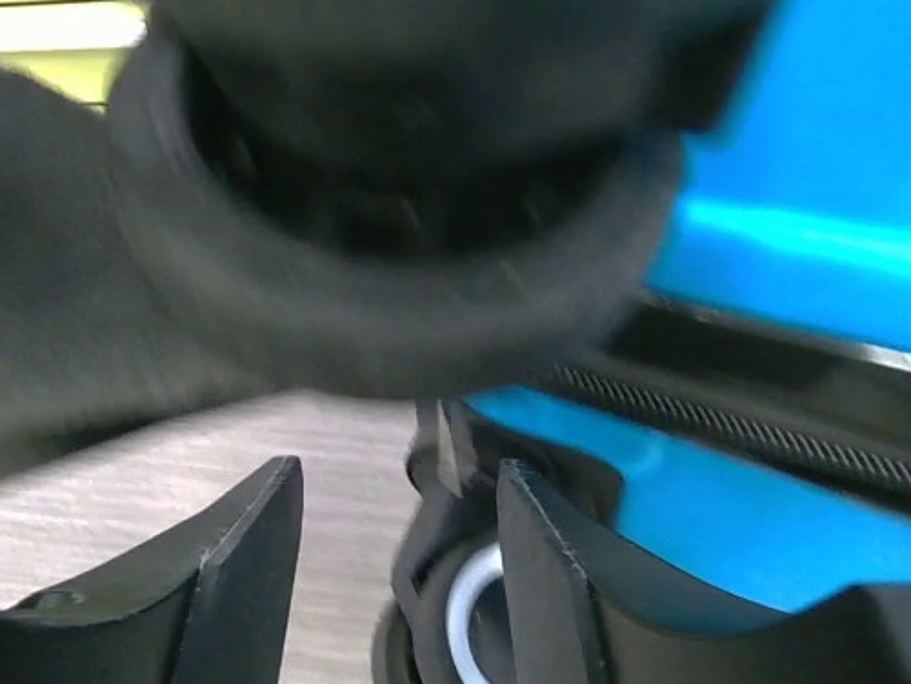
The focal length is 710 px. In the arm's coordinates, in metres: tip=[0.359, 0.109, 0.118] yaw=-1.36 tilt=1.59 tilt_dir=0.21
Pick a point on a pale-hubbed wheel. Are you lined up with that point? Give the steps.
Pale-hubbed wheel: pixel (453, 670)
Going straight down, the gripper lands at: (424, 578)
Offset right in the picture ≈ 0.006 m
Offset up in the picture ≈ -0.021 m
Picture right, in the arm's axes = (cos(yaw), sin(yaw)) = (cos(-1.36), sin(-1.36)) = (0.209, -0.978)
Picture up, in the arm's axes = (-sin(yaw), cos(yaw)) = (0.978, 0.209)
Move = offset right · picture right + offset up · picture up = 0.006 · (0.209, -0.978) + (-0.021) · (0.978, 0.209) = (-0.019, -0.010) m
Target = tip + move = (0.359, 0.109) + (-0.019, -0.010) = (0.340, 0.099) m
Distance to move = √((-0.019)² + (-0.010)²) = 0.021 m
Lined up (within 0.02 m)? 0.021 ≥ 0.02, so no
